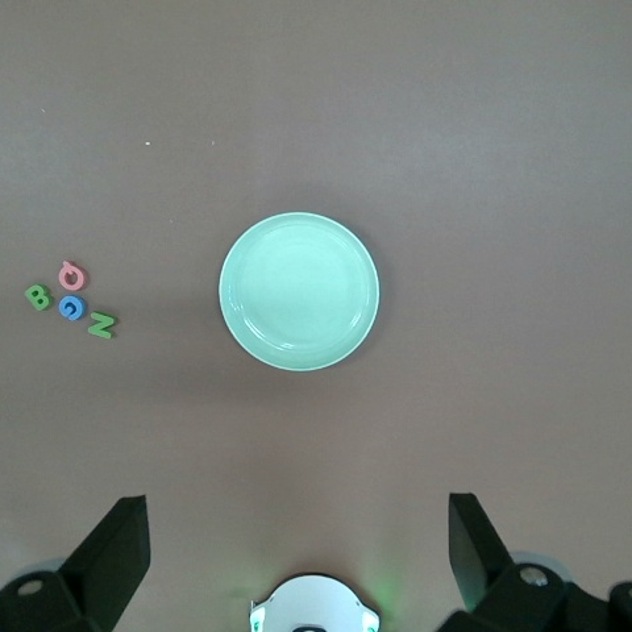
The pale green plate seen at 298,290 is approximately 20 cm in width.
